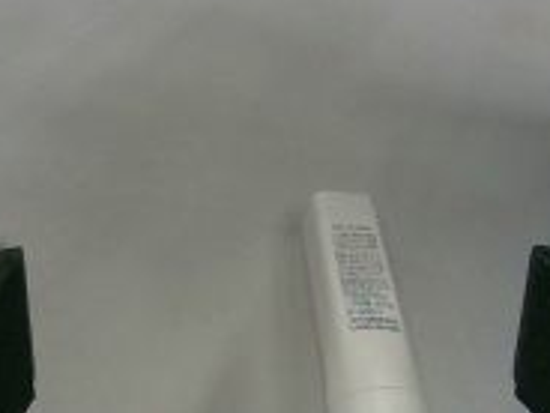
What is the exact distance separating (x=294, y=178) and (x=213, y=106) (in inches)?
1.88

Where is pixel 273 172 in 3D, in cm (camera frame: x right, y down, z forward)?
(-0.1, -1.2, 23.4)

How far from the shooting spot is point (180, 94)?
257mm

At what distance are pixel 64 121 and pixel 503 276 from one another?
0.161 m

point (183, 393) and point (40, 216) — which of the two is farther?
point (40, 216)

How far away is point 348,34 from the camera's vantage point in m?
0.312

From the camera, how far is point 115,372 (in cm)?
16.6

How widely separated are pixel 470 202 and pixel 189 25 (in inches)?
5.73

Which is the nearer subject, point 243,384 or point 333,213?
point 243,384

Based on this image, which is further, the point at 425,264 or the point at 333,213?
the point at 425,264

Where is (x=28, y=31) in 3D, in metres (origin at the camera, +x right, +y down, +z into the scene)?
(-0.104, -0.074, 0.270)

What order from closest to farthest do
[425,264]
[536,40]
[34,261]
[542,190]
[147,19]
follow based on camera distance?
[34,261] → [425,264] → [542,190] → [147,19] → [536,40]

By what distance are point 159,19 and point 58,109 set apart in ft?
0.258

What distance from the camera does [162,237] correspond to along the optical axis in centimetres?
20.2

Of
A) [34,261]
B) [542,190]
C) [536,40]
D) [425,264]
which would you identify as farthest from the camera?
[536,40]

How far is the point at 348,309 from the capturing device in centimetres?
16.8

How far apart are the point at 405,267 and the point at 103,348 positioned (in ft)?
0.325

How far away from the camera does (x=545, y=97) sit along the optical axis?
300 mm

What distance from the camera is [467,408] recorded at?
0.589ft

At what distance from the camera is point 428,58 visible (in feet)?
1.010

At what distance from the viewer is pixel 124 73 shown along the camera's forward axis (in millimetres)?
260

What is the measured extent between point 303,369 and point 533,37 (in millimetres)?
239

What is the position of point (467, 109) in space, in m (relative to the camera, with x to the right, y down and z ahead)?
(0.081, -0.041, 0.284)
